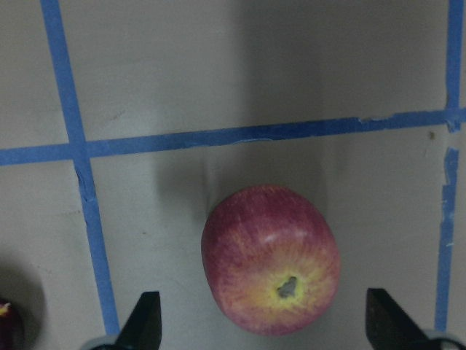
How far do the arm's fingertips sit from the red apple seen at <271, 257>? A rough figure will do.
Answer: Looks like 2 cm.
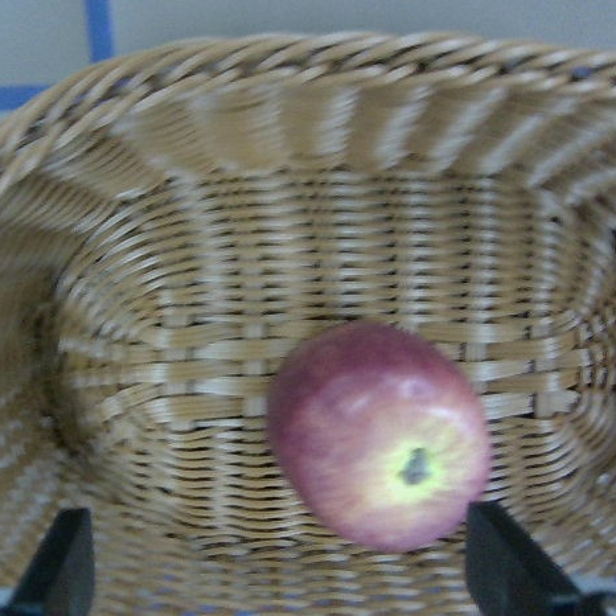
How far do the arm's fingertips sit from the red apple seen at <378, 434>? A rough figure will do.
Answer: Looks like 5 cm.
